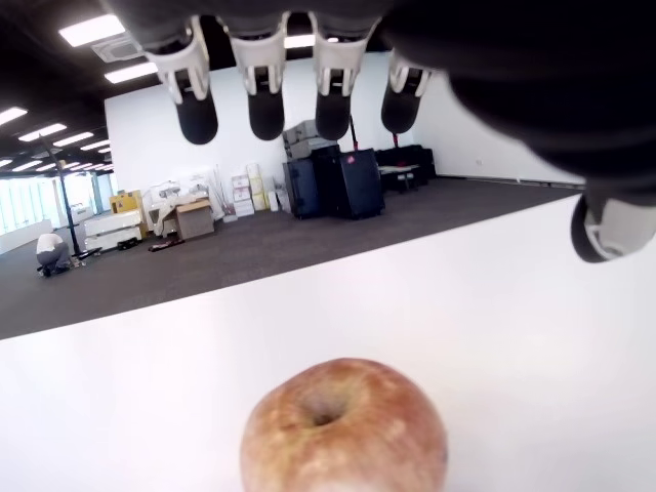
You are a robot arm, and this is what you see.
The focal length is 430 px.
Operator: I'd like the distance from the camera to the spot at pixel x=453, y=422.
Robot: ~8.5 in
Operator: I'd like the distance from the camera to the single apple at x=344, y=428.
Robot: ~5.2 in
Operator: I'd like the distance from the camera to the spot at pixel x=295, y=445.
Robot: ~5.1 in
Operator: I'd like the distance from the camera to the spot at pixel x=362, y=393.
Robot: ~5.8 in
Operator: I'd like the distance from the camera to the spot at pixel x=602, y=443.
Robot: ~6.1 in
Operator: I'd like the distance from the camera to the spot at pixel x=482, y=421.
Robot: ~8.3 in
